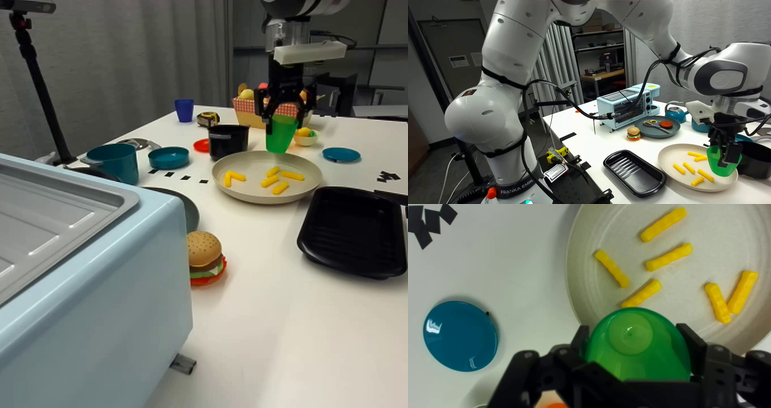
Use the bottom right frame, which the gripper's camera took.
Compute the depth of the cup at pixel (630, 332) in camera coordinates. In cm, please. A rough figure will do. Around 15 cm.
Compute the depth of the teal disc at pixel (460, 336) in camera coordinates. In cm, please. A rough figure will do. Around 28 cm.
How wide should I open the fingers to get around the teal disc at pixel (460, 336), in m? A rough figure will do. The teal disc at pixel (460, 336): about 0.10 m.
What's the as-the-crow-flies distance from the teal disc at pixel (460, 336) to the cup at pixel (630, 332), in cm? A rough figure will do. ~24 cm
